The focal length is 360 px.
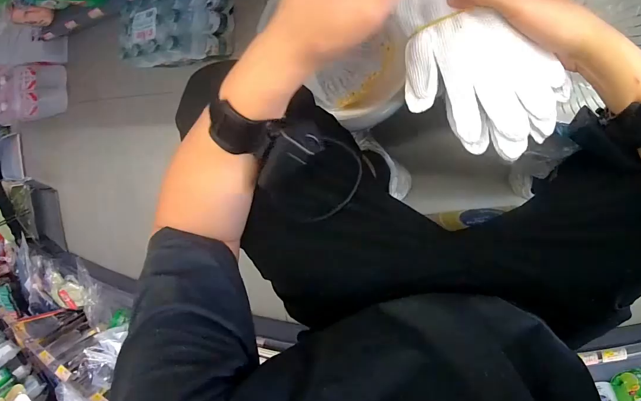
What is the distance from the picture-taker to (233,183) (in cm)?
31.2

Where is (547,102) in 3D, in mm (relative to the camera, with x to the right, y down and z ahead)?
(186, -78, 247)

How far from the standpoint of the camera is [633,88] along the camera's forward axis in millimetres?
181

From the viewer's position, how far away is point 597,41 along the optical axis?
0.19 m

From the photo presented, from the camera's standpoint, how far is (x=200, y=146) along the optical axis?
29.9 cm

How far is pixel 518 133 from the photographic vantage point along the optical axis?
26.9 cm

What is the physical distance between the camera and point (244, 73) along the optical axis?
249 millimetres

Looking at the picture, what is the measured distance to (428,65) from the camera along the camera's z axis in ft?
0.93

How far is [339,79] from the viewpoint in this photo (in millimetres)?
653

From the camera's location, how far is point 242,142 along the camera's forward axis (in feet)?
0.92
